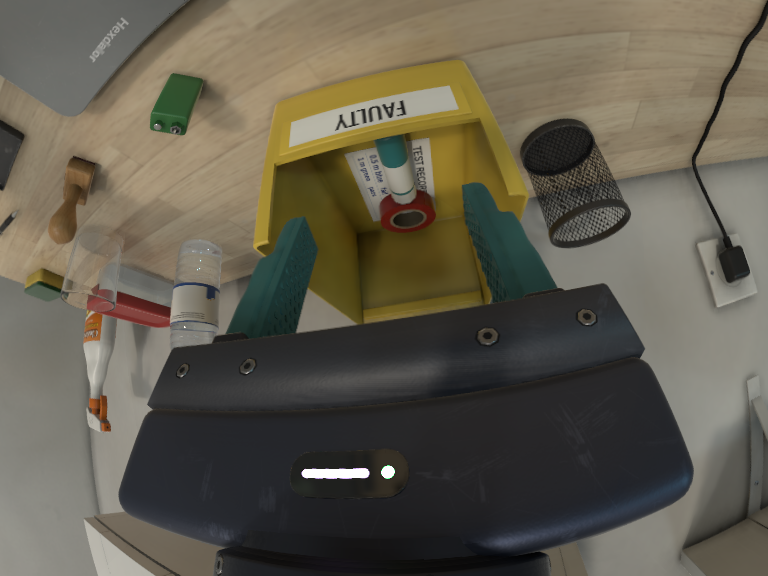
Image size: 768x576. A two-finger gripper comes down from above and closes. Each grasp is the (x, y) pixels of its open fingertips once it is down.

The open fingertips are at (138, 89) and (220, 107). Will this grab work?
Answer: Yes

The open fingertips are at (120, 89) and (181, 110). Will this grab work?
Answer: No

